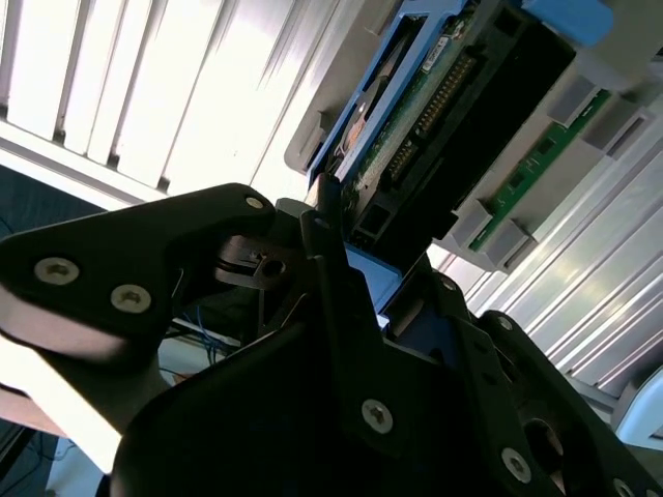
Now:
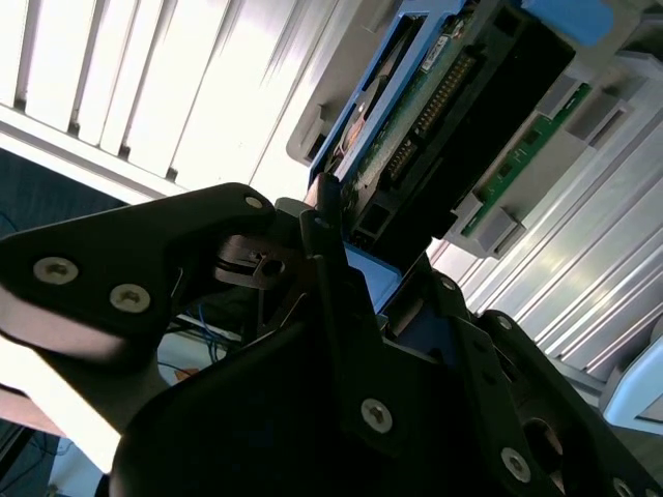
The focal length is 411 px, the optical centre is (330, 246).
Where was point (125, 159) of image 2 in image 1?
[114, 169]
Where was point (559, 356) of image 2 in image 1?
[570, 371]
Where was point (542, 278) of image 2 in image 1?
[554, 289]
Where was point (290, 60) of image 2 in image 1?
[290, 60]
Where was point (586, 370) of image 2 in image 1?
[598, 385]
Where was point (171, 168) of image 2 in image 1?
[163, 177]
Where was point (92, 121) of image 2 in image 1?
[79, 128]
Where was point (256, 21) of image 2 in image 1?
[253, 20]
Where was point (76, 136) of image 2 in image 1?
[61, 144]
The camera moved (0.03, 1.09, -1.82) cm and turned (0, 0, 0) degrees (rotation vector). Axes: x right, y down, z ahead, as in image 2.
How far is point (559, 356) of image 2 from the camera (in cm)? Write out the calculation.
Same point in image 1: (570, 371)
Lens distortion: small
Without the rotation = (570, 371) rotated by (0, 0, 0) degrees = (570, 371)
Shift in y = 371 - 356 = 15 px
Pixels from centre = 371 - 246 = 125 px
Depth = (focal length * move down - pixels from centre * move ahead) / shift = (411 * 1.09 - 125 * (-1.82)) / 15 = (447.99 - (-227.5)) / 15 = 675.49 / 15 = 45.0 cm
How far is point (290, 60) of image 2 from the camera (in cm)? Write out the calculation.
Same point in image 1: (290, 60)
Lens distortion: small
Without the rotation = (290, 60) rotated by (0, 0, 0) degrees = (290, 60)
Shift in x = 290 - 290 = 0 px, too small to triangulate
Depth ≈ 29.4 cm
